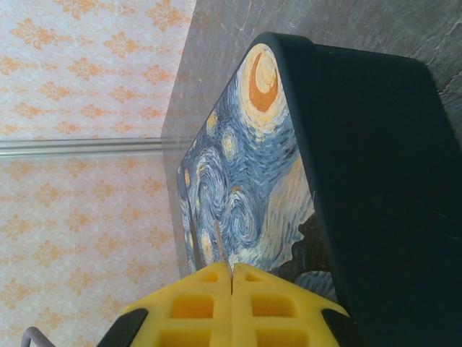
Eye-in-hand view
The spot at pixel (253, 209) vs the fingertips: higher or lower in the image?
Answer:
Higher
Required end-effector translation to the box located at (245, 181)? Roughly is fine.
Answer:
Right: 4 mm, then up: 18 mm, then forward: 33 mm
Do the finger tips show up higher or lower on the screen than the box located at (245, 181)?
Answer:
Lower
